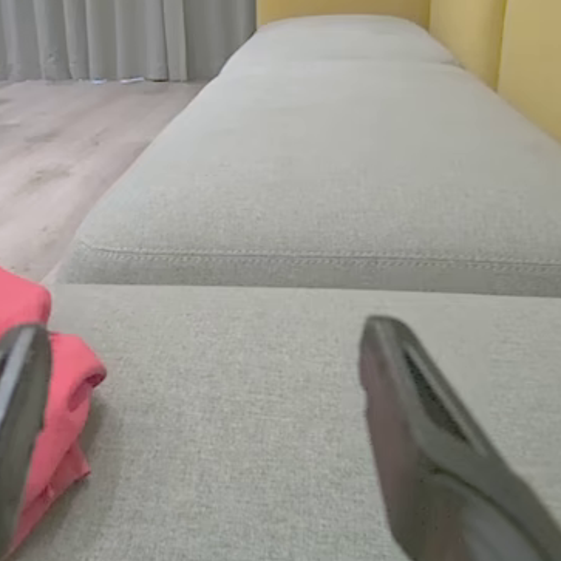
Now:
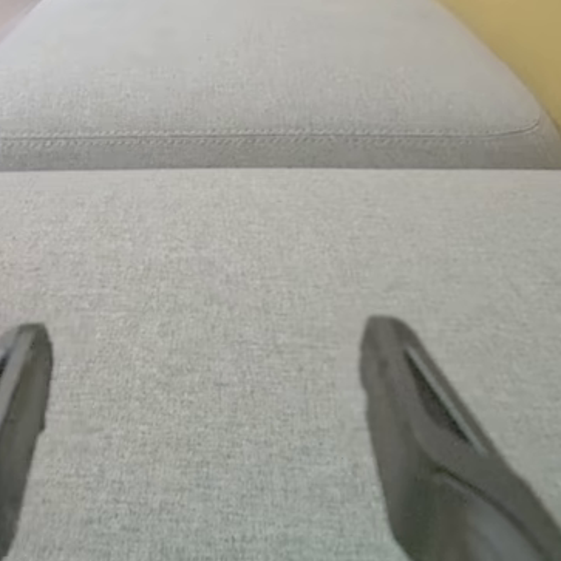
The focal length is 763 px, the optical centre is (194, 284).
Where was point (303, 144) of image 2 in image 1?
[424, 268]
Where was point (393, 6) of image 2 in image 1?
[502, 139]
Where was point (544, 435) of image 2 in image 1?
out of view
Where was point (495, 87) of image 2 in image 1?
out of view
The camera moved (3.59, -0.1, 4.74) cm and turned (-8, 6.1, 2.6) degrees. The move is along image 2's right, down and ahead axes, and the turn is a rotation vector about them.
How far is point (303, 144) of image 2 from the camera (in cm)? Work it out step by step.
Match in image 1: (424, 268)
Lens distortion: small
Corrected for the turn = (424, 268) rotated by (8, -6.1, -2.6) degrees = (337, 154)
Parallax in x = 337 - 303 = 34 px
Pixels from centre = 337 - 194 = 143 px
Depth = (focal length × move right - pixels from centre × move ahead) / parallax = (763 × 3.59 - 143 × 4.74) / 34 = (2739.17 - 677.82) / 34 = 2061.35 / 34 = 60.6 cm
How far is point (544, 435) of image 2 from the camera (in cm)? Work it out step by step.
Match in image 1: out of view, so can't triangulate
Estimated depth ≈ 24.5 cm
